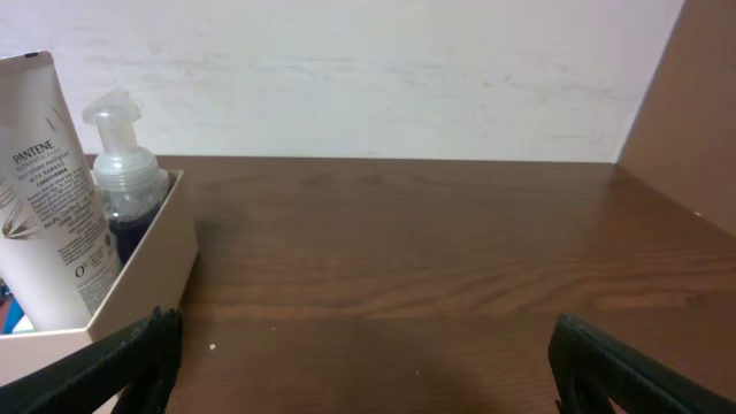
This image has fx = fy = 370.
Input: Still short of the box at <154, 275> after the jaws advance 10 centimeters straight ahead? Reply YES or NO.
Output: YES
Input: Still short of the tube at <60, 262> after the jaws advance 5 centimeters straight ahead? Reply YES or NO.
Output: YES
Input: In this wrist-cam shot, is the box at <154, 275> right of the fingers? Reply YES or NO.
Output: NO
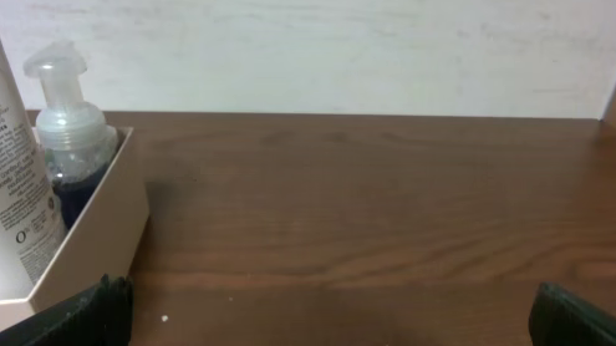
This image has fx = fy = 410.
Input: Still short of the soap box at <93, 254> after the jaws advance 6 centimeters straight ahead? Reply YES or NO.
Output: YES
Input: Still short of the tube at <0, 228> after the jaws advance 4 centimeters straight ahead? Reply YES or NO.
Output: YES
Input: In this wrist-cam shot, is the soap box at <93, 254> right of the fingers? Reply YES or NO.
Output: NO
